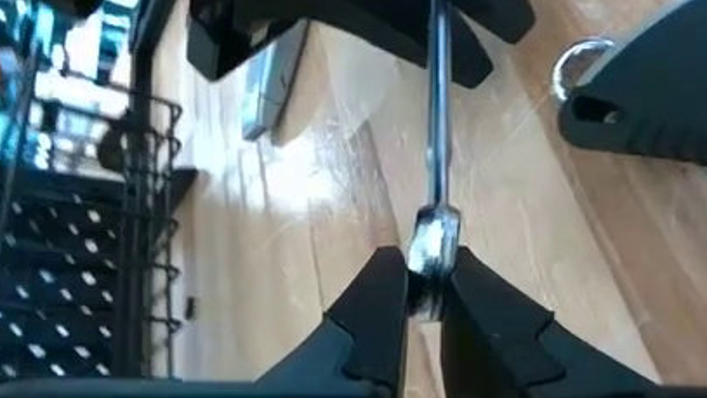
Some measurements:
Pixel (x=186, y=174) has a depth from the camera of 0.417 metres.
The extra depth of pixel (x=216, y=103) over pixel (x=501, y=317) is 0.333 metres.
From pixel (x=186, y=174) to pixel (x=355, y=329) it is 0.368 metres.
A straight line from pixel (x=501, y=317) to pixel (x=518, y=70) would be 0.106 metres long.
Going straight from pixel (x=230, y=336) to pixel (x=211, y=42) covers 0.176 metres.
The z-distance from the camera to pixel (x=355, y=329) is 0.072 metres.
